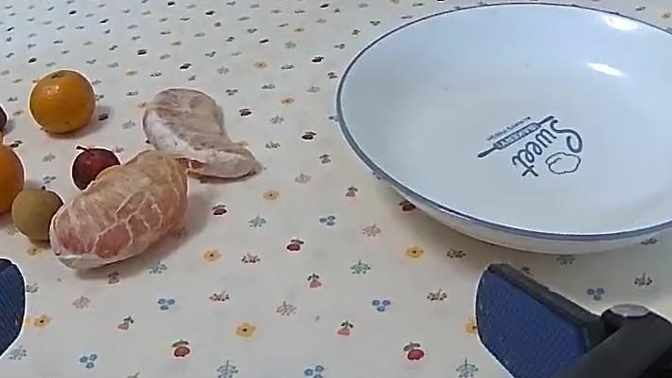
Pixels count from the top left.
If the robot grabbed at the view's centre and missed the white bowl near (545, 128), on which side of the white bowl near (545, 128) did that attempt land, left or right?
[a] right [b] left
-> b
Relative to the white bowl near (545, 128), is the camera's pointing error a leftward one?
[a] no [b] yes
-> b
